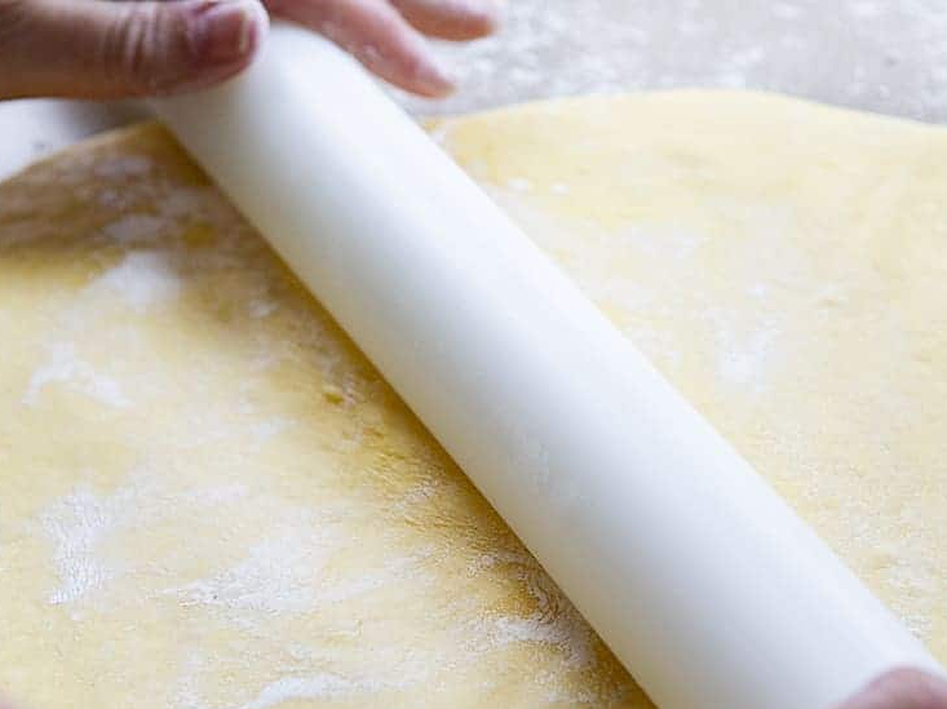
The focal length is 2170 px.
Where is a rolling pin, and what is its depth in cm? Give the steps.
Pixel: (545, 410)
Endpoints: (242, 75), (824, 708)
Span in pixels = √((824 - 242)² + (708 - 75)²) = 860 px
Real span ≈ 22.0 cm
Depth = focal length · real span / span in pixels = 2170 · 22.0 / 860 = 55.5 cm
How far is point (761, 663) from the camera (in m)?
0.499
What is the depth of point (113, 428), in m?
0.603
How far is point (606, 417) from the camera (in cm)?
54.3
